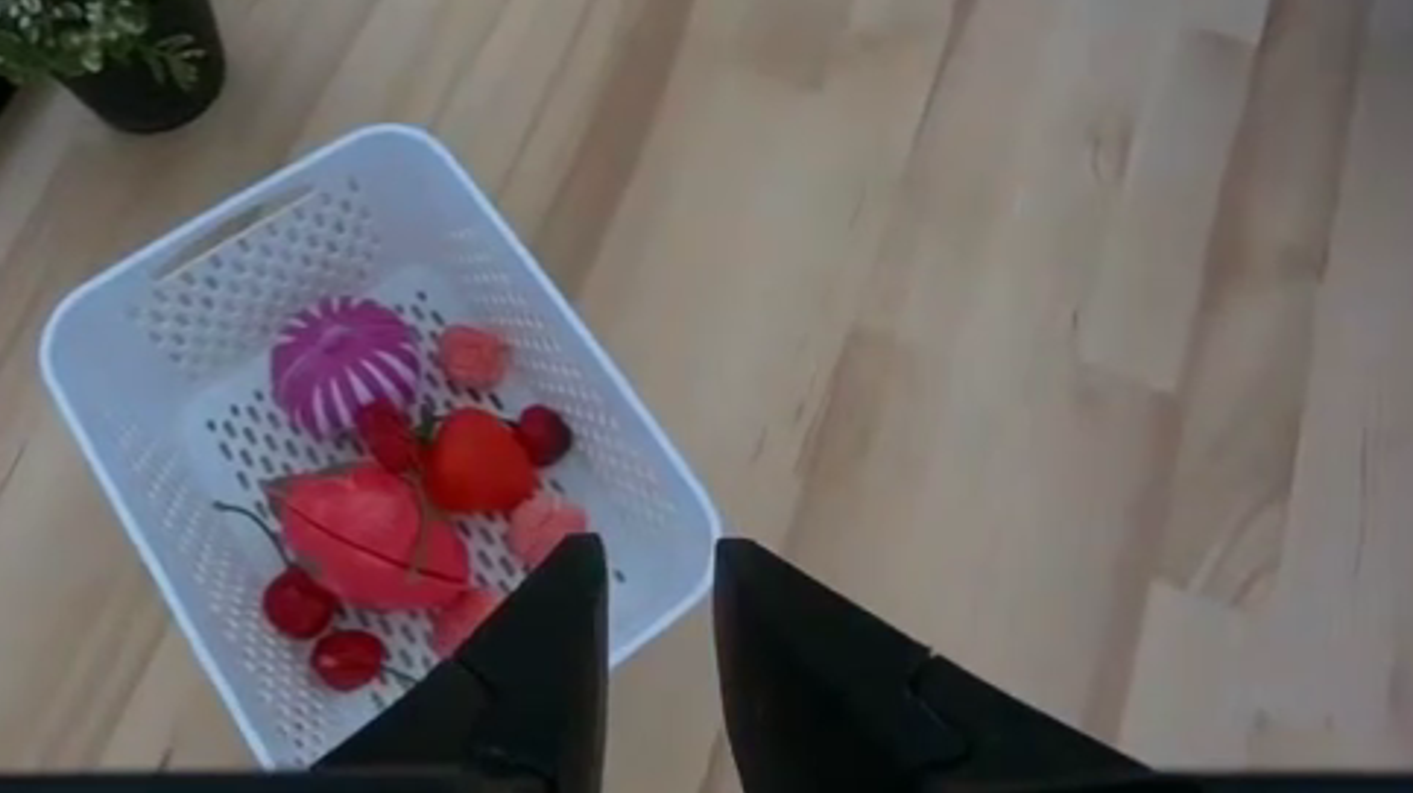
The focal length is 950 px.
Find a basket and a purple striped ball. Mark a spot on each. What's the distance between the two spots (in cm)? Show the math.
Basket: pixel (370, 223), depth ≈ 35.7 cm
Purple striped ball: pixel (343, 361), depth ≈ 33.4 cm
Offset in the image plane ≈ 5.4 cm
Depth offset = 35.7 - 33.4 = 2.3 cm
Total distance = sqrt(offset in the image plane^2 + depth offset^2) = sqrt(5.4^2 + 2.3^2) = 5.9 cm
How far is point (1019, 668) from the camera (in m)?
0.353
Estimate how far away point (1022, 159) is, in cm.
42.0
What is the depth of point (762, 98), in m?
0.428
